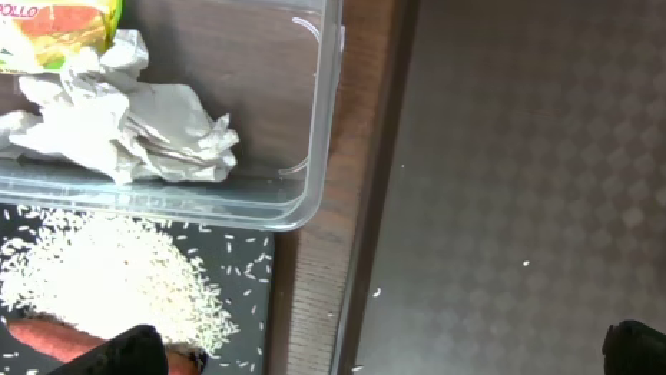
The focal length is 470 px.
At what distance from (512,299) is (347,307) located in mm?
111

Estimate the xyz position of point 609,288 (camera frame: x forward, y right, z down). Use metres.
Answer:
(0.294, 0.185, 0.068)

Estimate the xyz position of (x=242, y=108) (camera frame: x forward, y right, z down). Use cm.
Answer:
(30.9, -5.8, -5.2)

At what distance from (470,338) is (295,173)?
0.531ft

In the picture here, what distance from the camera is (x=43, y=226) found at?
0.333 metres

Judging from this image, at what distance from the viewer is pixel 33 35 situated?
0.975ft

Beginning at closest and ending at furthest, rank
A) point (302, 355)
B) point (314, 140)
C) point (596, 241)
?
point (314, 140), point (596, 241), point (302, 355)

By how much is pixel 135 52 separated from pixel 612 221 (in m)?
0.312

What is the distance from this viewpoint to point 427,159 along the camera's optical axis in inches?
11.79

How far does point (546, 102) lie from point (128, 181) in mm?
260

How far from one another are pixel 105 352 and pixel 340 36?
0.226 m

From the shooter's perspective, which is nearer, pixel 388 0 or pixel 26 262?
pixel 388 0

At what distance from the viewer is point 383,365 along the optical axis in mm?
317

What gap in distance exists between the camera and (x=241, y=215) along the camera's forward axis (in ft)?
0.898

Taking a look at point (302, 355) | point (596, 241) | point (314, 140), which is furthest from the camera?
point (302, 355)

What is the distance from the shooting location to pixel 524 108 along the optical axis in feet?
0.947

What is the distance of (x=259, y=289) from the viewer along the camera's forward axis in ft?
1.051

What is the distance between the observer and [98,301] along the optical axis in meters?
0.333

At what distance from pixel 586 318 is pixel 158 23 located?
343 millimetres

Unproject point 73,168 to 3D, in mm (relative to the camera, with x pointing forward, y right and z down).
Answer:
(307, -161, -12)

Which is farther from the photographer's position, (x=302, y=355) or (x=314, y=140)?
(x=302, y=355)

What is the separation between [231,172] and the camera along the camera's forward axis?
314 millimetres
